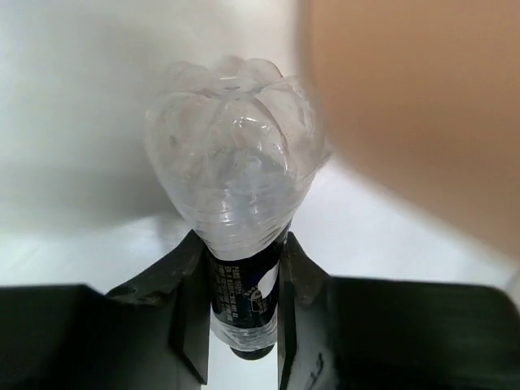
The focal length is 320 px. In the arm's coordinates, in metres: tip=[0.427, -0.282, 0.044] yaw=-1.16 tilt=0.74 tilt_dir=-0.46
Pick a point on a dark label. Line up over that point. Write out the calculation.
Dark label: pixel (244, 284)
Where the gripper would land: (221, 212)
Error right in the picture ≈ -0.022 m, ignoring height (the point only appears right of the landing spot because of the viewpoint)
Error up in the picture ≈ 0.003 m
Picture right, in the arm's axes = (cos(yaw), sin(yaw)) = (cos(-1.16), sin(-1.16)) = (0.399, -0.917)
Picture up, in the arm's axes = (-sin(yaw), cos(yaw)) = (0.917, 0.399)
Move = error right × picture right + error up × picture up = -0.022 × (0.399, -0.917) + 0.003 × (0.917, 0.399) = (-0.006, 0.021) m
New position = tip + move = (0.427, -0.282) + (-0.006, 0.021) = (0.421, -0.261) m
Length of the move = √((-0.006)² + 0.021²) = 0.022 m
Already lined up (within 0.02 m)? 0.022 ≥ 0.02, so no
